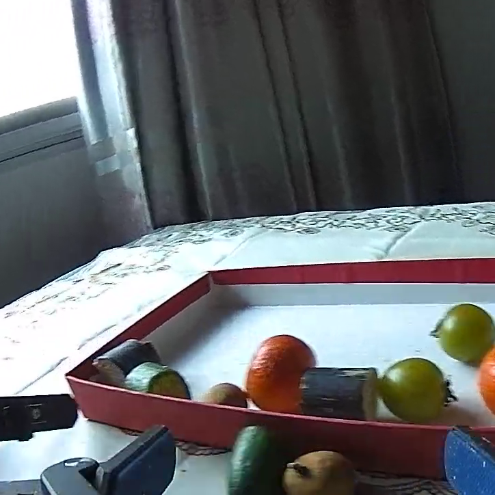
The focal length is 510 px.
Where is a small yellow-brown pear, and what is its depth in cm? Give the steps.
Position in the image: (320, 480)
Edge pixels: (282, 483), (355, 483)
Apparent size = 355 - 282 = 73 px
Real size ≈ 3.1 cm
Distance = focal length * real size / apparent size = 510 * 3.1 / 73 = 21.7 cm
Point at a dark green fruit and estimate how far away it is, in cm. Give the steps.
Position in the image: (256, 470)
Edge pixels: (228, 467), (281, 474)
Apparent size = sqrt((281 - 228)^2 + (474 - 467)^2) = 53 px
Real size ≈ 2.3 cm
Distance = focal length * real size / apparent size = 510 * 2.3 / 53 = 22.1 cm
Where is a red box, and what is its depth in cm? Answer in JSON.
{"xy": [357, 441], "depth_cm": 21.7}
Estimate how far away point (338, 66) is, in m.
1.040
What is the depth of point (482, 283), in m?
0.358
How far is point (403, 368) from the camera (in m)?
0.251
